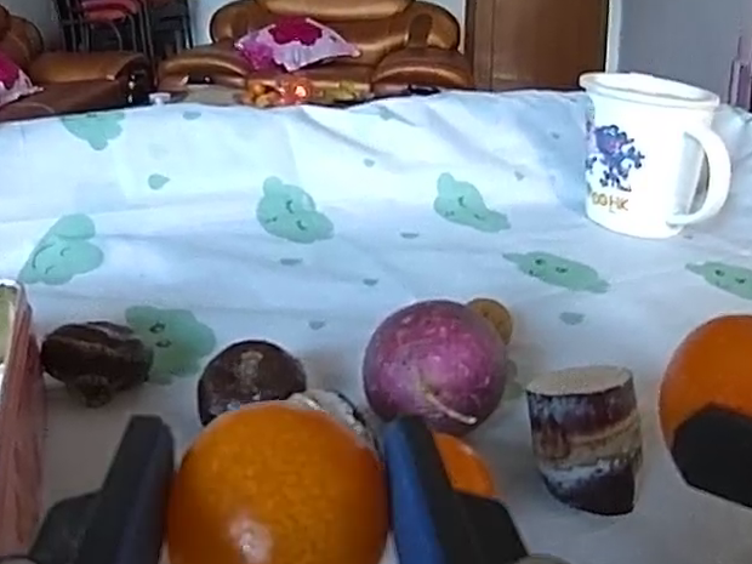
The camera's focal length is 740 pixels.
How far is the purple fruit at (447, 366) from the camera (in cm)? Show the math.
Real size ≈ 4.9 cm
Endpoints: (367, 348), (505, 379)
Size in the image = √((505 − 367)² + (379 − 348)²) = 141 px
Depth = focal length × real size ÷ size in the image = 740 × 4.9 ÷ 141 = 25.7 cm
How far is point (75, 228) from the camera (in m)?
0.433
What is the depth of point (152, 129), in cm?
48.3
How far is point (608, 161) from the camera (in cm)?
44.8
